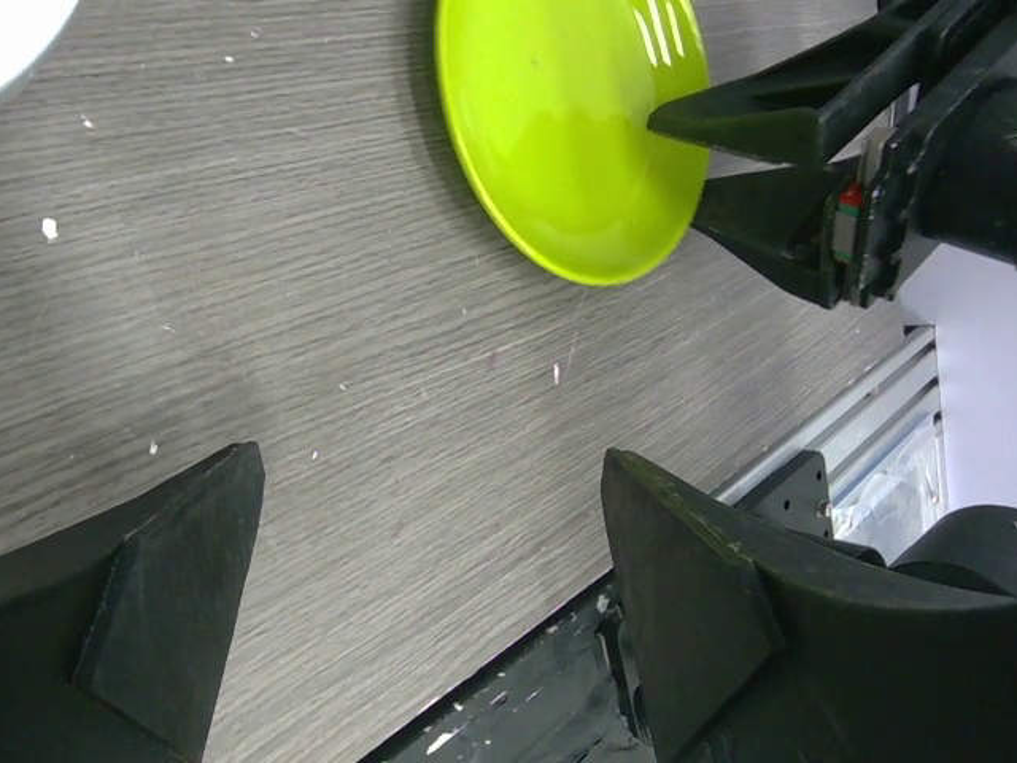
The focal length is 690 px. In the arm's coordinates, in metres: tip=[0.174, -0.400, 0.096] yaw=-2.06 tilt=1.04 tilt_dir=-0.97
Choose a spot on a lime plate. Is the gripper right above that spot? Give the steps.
Lime plate: at (561, 70)
Going straight down, the gripper lands at: (273, 444)
Offset right in the picture ~ 0.117 m
Offset up in the picture ~ 0.143 m
Picture right, in the arm's axes = (cos(yaw), sin(yaw)) = (cos(-2.06), sin(-2.06)) = (-0.470, -0.883)
Picture up, in the arm's axes = (-sin(yaw), cos(yaw)) = (0.883, -0.470)
Move = offset right * picture right + offset up * picture up = 0.117 * (-0.470, -0.883) + 0.143 * (0.883, -0.470) = (0.071, -0.171) m
New position = tip + move = (0.174, -0.400) + (0.071, -0.171) = (0.245, -0.571) m
Length of the move = sqrt(0.071**2 + (-0.171)**2) = 0.185 m
Lined up (within 0.02 m)? 0.185 >= 0.02, so no
